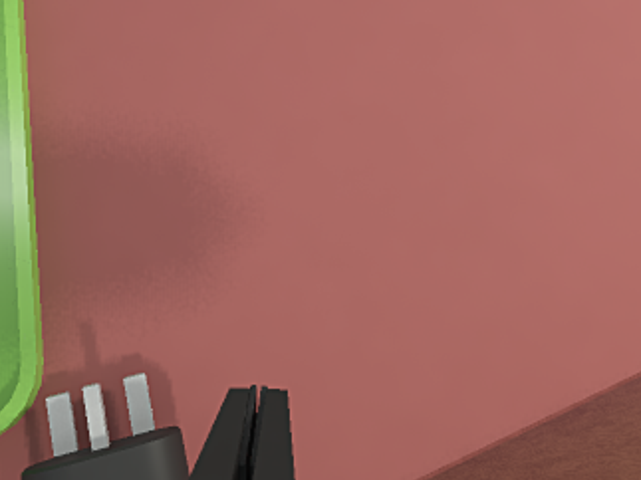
<question>Of the spot at pixel x=122, y=185 and the spot at pixel x=534, y=147, which lies nearer to the camera?</question>
<answer>The spot at pixel x=122, y=185</answer>
<question>Quick one: depth of the spot at pixel x=370, y=54? Say it as you would aloud.</question>
<answer>Twenty-six centimetres</answer>
<question>Depth of the spot at pixel x=231, y=342 from the viewer? Say it as you would aloud.</question>
<answer>Twenty-three centimetres</answer>
<question>Camera distance of the spot at pixel x=322, y=437? Say it as you would aloud.</question>
<answer>Twenty-three centimetres</answer>
<question>Taking 30 centimetres as the threshold, is the spot at pixel x=106, y=26 beyond it from the camera?</question>
<answer>No</answer>
<question>please estimate depth for the spot at pixel x=10, y=4
Say it as you would aloud.</question>
<answer>Twenty-two centimetres</answer>
<question>How far does the spot at pixel x=10, y=4 sit from the spot at pixel x=370, y=54? Say it as you would aloud.</question>
<answer>Thirteen centimetres</answer>
